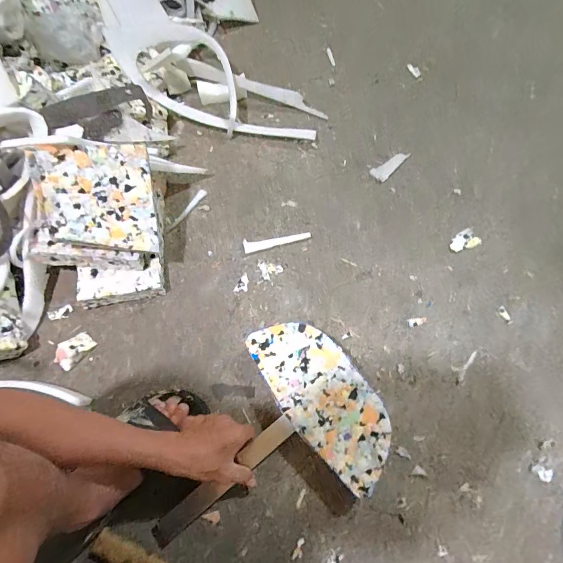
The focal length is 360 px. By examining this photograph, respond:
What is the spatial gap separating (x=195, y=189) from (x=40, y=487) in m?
0.593

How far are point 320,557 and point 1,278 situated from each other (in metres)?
0.658

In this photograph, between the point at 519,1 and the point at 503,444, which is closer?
the point at 503,444

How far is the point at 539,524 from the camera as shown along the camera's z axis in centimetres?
51.5

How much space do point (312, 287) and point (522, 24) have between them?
3.108 ft

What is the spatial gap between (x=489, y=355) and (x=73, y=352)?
0.694 metres

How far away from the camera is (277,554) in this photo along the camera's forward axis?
506 millimetres

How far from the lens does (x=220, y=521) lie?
523 millimetres

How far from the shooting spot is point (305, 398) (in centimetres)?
52.7

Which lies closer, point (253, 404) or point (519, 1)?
point (253, 404)

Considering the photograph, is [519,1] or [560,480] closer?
[560,480]

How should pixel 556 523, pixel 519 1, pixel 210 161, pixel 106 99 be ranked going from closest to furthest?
pixel 556 523 → pixel 106 99 → pixel 210 161 → pixel 519 1

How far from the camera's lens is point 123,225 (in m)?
0.575

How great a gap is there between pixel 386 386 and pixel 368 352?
61mm

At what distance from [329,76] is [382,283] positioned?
1.736 ft

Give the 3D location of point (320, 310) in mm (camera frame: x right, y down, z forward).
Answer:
(69, 52, 638)

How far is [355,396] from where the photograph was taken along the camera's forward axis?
1.726 ft

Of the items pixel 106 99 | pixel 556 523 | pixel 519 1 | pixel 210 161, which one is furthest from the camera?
pixel 519 1

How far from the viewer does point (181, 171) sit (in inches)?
27.77

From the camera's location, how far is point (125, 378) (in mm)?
594

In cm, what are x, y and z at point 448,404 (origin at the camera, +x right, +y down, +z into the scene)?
(26.9, 19.7, 57.6)

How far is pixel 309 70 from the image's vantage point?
0.852 m

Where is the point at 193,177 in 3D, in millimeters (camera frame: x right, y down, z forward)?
(-182, -214, 738)
